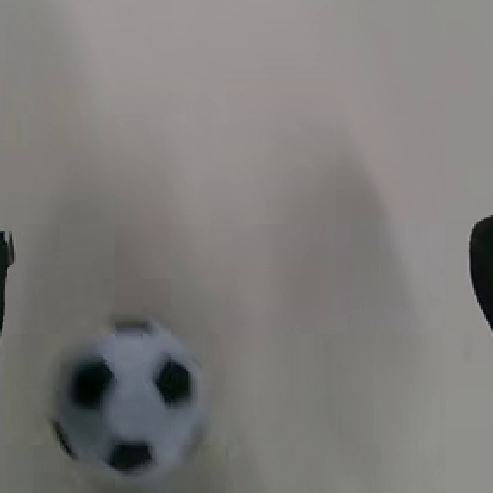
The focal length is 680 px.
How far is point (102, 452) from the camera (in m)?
0.090
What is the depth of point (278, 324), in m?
0.127
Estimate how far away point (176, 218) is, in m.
0.136
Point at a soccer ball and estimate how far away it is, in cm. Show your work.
Position in the image: (131, 393)
Opposite edges: (76, 460), (187, 349)
Size in the image = √((187 - 76)² + (460 - 349)²) = 157 px
True size ≈ 2.3 cm
Distance = focal length × true size / size in the image = 680 × 2.3 / 157 = 10.0 cm
